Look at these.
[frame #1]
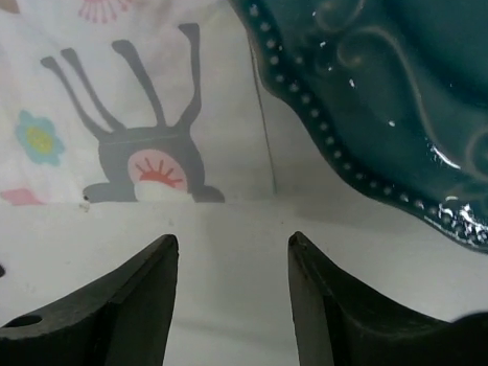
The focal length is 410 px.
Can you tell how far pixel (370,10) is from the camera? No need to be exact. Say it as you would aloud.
eleven centimetres
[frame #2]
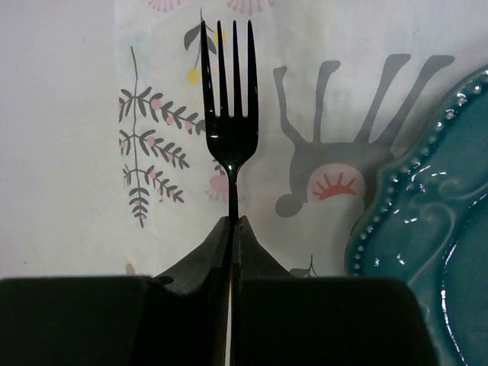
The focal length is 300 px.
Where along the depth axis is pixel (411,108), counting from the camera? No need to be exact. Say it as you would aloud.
twelve centimetres
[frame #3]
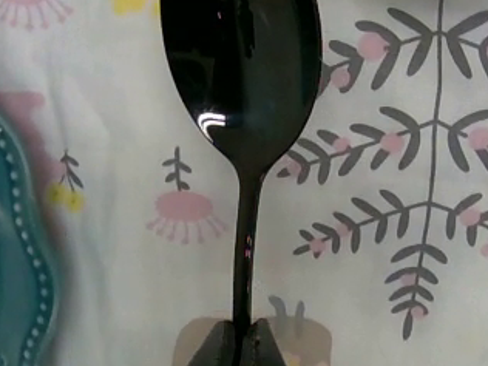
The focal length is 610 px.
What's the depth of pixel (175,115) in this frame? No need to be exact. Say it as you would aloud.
nineteen centimetres
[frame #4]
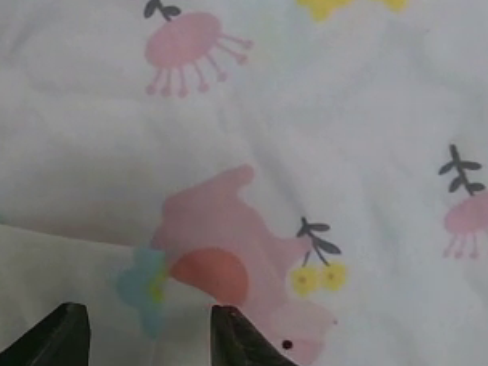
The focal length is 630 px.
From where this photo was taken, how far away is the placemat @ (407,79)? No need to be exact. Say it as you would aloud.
fifteen centimetres
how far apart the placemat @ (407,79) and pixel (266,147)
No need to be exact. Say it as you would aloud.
three centimetres
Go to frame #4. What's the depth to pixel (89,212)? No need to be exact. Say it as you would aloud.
fifteen centimetres
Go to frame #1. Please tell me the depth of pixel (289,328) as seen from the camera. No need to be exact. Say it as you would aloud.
twenty centimetres
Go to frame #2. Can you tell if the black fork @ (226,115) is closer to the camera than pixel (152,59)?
yes
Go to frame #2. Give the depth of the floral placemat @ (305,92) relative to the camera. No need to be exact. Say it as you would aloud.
fourteen centimetres
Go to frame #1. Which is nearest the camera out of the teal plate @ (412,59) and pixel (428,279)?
the teal plate @ (412,59)
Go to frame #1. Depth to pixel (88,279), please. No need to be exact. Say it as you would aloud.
twenty-three centimetres
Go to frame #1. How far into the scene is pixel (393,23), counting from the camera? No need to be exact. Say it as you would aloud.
eleven centimetres
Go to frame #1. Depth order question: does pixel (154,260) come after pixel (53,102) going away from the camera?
no
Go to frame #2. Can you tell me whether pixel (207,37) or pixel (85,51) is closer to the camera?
pixel (207,37)
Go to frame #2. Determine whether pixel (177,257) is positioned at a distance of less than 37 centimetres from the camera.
yes
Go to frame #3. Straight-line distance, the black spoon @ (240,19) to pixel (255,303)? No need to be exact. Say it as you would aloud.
nine centimetres
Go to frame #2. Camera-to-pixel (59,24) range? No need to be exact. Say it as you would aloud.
twenty-one centimetres
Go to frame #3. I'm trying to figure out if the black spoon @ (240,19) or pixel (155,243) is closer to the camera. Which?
the black spoon @ (240,19)
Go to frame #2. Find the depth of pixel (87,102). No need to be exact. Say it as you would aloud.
twenty-one centimetres
